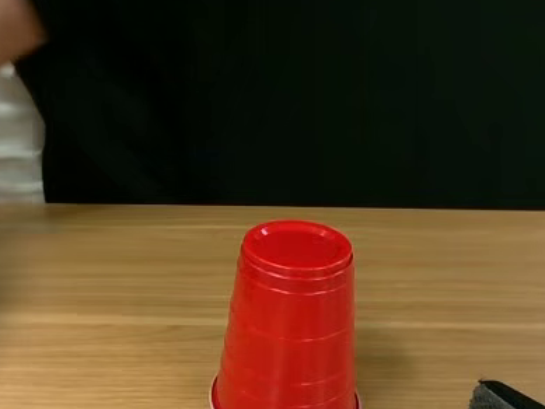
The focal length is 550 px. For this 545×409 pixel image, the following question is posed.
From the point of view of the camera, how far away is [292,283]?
284 mm

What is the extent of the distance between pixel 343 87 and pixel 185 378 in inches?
22.73

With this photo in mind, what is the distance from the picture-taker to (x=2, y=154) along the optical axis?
1.993ft

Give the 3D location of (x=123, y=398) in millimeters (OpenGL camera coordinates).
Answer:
(-96, -127, -343)

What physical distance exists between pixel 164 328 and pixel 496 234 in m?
0.38

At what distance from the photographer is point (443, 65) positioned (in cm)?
86.3

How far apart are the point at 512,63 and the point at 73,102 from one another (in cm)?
66.7

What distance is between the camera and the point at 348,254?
0.30m

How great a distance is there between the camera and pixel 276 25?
2.525 ft

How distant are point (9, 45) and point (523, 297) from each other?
0.49 meters

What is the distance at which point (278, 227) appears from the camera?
32.6 centimetres

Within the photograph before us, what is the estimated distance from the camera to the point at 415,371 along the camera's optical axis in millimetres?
391

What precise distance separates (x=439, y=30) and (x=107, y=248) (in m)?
0.59

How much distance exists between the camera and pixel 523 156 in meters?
0.97

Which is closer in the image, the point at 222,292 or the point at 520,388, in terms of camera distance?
the point at 520,388

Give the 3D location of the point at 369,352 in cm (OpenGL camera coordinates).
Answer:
(6.9, -10.8, -40.7)

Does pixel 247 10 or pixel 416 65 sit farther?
pixel 416 65

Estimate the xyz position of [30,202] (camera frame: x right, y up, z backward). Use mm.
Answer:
(-299, 3, -640)

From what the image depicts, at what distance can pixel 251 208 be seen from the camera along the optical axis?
639 mm

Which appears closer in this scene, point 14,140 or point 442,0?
point 14,140

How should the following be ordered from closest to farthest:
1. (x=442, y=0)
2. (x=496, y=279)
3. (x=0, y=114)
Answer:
1. (x=496, y=279)
2. (x=0, y=114)
3. (x=442, y=0)

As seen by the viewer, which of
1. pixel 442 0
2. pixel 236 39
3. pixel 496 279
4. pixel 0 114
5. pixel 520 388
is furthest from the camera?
pixel 442 0

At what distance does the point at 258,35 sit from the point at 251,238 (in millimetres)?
519
